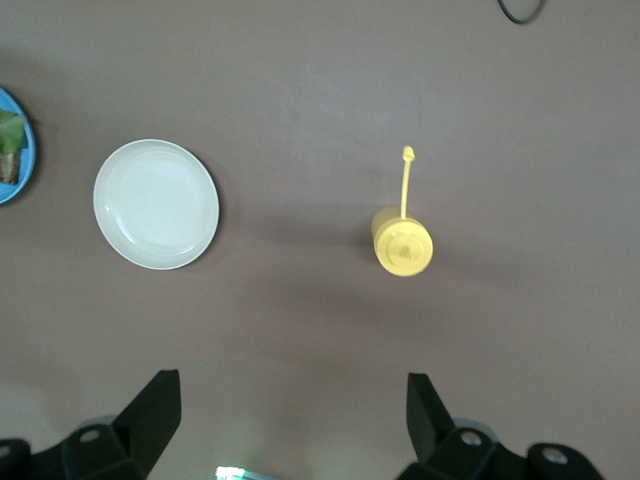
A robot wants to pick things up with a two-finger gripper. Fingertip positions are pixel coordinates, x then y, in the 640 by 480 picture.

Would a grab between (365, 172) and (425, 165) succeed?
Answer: No

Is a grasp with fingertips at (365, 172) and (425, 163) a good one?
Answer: No

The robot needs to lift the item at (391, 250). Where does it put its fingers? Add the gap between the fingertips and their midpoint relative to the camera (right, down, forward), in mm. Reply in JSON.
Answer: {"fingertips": [[375, 218], [435, 257]], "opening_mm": 84, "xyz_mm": [96, -4, 449]}

